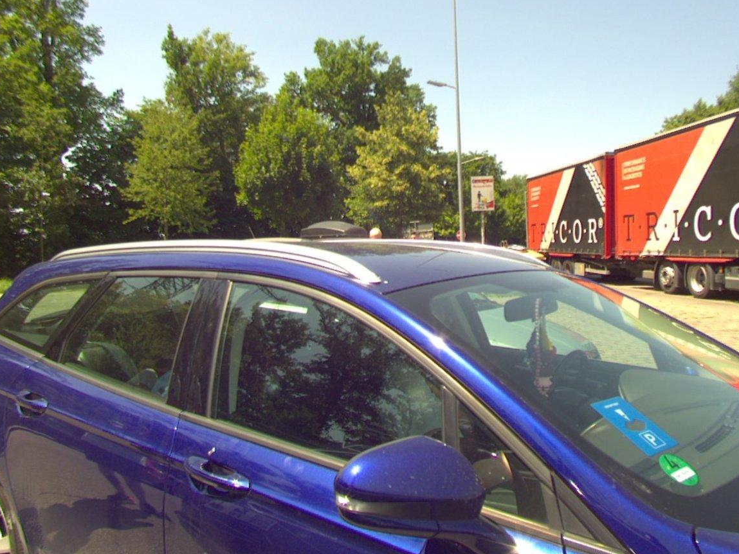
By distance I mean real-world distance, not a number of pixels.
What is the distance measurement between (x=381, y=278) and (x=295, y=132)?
3360 cm

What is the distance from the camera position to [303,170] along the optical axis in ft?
113

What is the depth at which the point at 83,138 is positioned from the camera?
130 ft

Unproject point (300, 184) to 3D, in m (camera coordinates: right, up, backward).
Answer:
(-3.79, 4.85, -34.25)

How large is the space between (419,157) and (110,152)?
22.6 m

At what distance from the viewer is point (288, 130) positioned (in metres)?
35.3

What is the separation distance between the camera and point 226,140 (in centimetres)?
4792

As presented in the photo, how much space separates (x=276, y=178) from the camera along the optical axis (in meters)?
34.1

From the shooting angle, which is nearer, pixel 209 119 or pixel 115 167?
pixel 115 167

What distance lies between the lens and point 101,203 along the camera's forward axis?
40.4 meters

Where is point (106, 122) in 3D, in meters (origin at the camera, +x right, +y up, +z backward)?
(-16.00, 9.12, -38.26)

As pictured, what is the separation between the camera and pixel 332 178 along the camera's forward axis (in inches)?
1424

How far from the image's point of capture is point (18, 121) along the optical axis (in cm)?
2739

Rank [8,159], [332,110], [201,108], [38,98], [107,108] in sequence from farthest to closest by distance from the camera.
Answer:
[332,110]
[201,108]
[107,108]
[38,98]
[8,159]

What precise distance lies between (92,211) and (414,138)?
2247 centimetres

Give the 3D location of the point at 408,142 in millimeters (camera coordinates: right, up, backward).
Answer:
(1485, 5135, -24935)

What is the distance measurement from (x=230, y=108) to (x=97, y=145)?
1364 cm

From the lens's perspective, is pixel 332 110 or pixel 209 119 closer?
pixel 209 119

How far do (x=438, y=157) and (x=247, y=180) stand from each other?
44.8ft

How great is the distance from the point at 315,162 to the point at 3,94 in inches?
592

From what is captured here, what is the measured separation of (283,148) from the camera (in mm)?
34163

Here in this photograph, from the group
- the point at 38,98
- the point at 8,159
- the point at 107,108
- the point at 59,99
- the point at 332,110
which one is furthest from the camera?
the point at 332,110

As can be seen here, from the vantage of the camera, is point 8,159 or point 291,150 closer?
point 8,159
